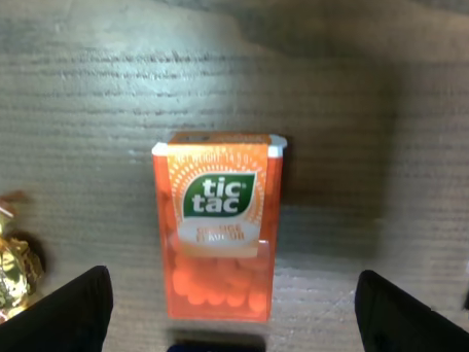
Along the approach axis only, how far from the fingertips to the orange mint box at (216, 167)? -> 0.7 inches.
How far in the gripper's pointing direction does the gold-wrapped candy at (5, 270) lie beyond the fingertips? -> 0.5 inches.
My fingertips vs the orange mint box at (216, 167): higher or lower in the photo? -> Lower.
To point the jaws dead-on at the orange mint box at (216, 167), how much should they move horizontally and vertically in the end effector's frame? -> Left: 0.2 inches, up: 1.2 inches.
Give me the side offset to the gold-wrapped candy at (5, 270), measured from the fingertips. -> Left: 3.2 inches.
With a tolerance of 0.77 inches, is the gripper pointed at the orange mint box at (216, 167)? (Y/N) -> N.
